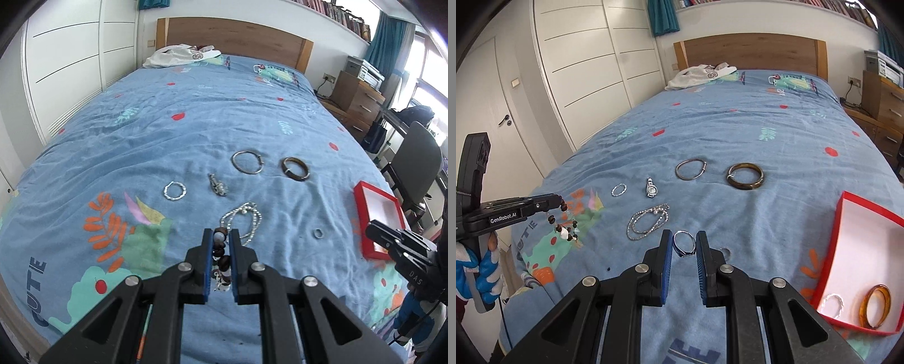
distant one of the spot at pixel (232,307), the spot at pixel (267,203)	The spot at pixel (267,203)
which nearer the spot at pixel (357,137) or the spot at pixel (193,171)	The spot at pixel (193,171)
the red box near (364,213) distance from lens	30.7 centimeters
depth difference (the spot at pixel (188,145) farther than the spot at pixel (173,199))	8.8 centimeters
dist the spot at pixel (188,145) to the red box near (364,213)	45.4 centimeters
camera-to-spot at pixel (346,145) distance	57.5 centimeters
